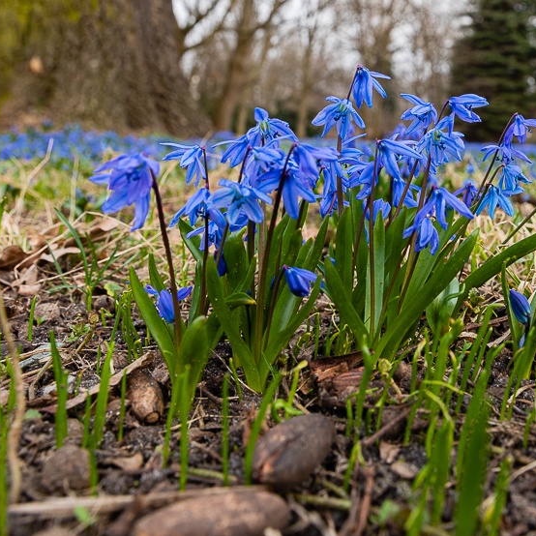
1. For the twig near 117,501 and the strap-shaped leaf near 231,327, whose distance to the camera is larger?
the strap-shaped leaf
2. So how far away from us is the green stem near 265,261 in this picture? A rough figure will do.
229 mm
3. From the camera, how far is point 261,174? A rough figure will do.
214 mm
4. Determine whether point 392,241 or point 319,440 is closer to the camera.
point 319,440
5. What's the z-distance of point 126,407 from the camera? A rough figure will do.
240 mm
